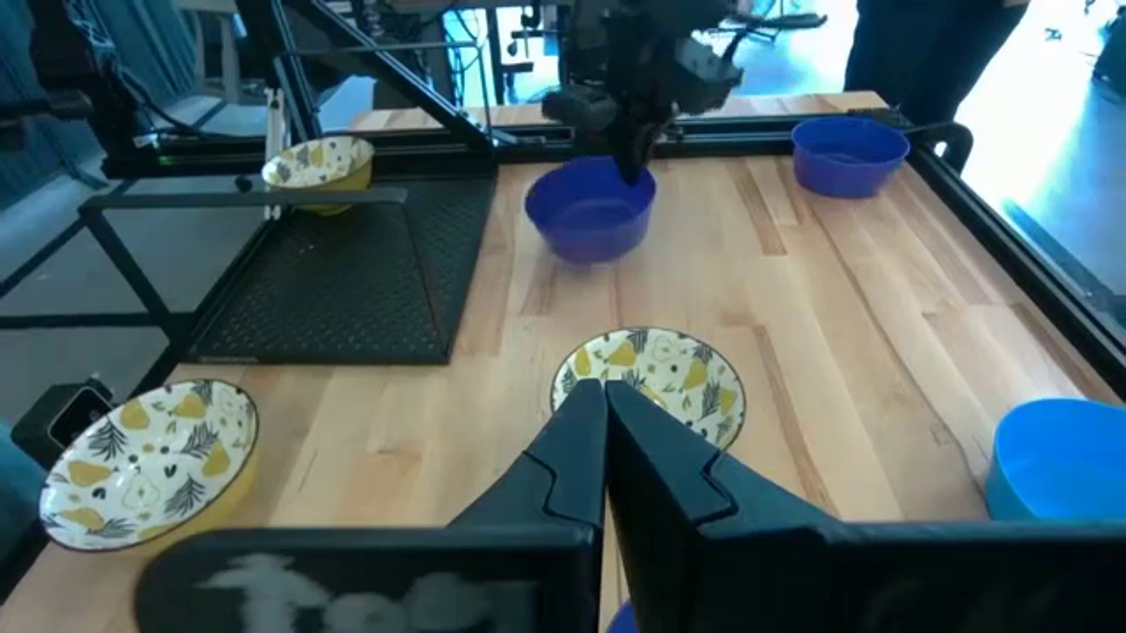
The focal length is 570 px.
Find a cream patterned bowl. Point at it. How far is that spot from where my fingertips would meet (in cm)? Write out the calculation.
Where the fingertips would meet: at (615, 410), depth ~ 10.9 cm
Cream patterned bowl: at (651, 357), depth ~ 40.7 cm
Forward = object depth - fingertip depth = 40.7 - 10.9 = 29.8 cm
Right of the fingertips ~ 5.4 cm
Down from the fingertips ~ 1.3 cm
Distance = sqrt(forward**2 + right**2 + down**2) = sqrt(29.8**2 + 5.4**2 + 1.3**2) = 30.3 cm
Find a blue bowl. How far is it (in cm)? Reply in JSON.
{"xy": [1058, 473], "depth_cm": 35.7}
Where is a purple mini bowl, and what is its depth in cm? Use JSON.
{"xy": [588, 211], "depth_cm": 59.3}
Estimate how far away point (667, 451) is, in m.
0.076
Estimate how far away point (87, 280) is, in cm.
209.8
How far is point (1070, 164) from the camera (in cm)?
235.4
